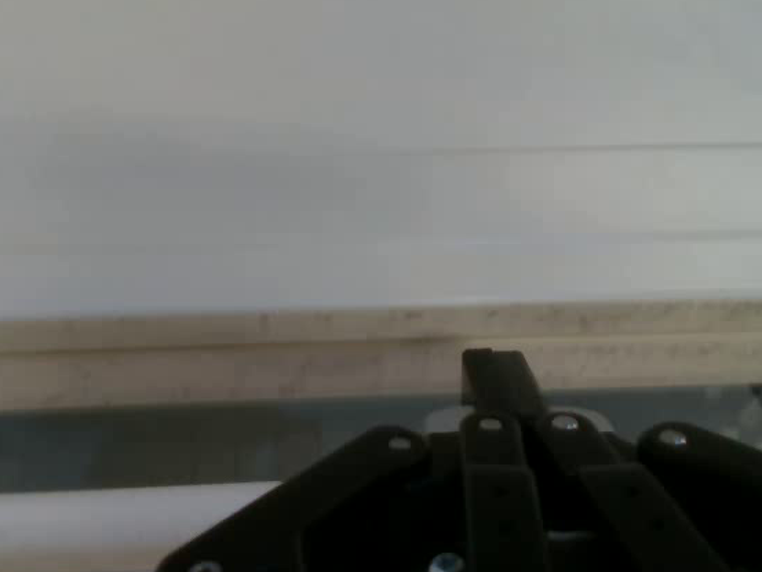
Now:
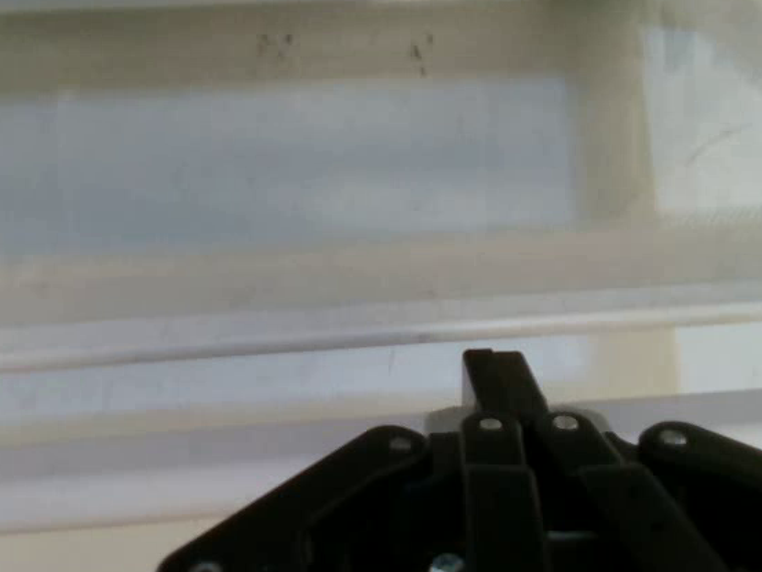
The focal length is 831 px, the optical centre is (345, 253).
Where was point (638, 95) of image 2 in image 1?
out of view
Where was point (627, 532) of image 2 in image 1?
on the gripper
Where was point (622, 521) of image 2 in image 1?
on the gripper
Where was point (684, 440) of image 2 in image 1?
on the gripper
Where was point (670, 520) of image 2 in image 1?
on the gripper
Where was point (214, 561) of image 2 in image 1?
on the gripper
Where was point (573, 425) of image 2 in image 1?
on the gripper
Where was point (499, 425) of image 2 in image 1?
on the gripper
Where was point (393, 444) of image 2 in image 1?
on the gripper
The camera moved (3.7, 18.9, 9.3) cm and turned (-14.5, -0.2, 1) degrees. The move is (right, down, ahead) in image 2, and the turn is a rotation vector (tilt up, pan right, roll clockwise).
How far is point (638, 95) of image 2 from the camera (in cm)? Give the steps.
In image 1: out of view, so can't triangulate
Depth by eye: about 39.8 cm
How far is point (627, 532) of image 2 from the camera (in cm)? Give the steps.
In image 1: it moves with the camera, so can't triangulate
Depth by eye: about 10.2 cm
